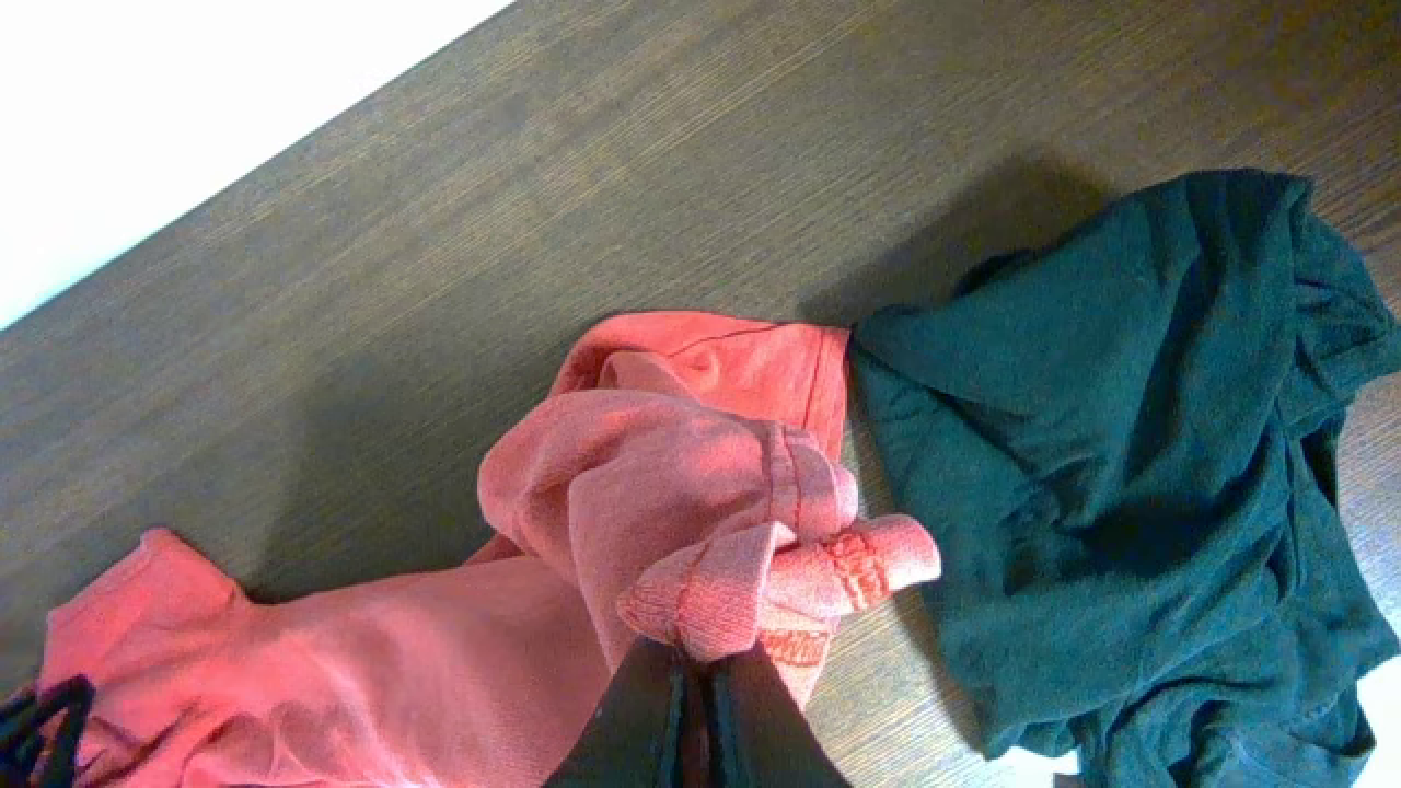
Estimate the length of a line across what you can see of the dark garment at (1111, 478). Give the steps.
True span ~ 22.1 cm
Endpoints: (892, 478), (1334, 478)
Span in pixels = 1334 - 892 = 442 px
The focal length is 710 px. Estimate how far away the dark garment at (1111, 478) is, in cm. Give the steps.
Depth = focal length * true span / span in pixels = 710 * 22.1 / 442 = 35.5 cm
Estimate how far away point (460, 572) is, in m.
0.392
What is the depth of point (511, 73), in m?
0.457
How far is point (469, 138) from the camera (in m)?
0.453
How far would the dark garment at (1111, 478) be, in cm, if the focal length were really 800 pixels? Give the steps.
Depth = focal length * true span / span in pixels = 800 * 22.1 / 442 = 40.0 cm
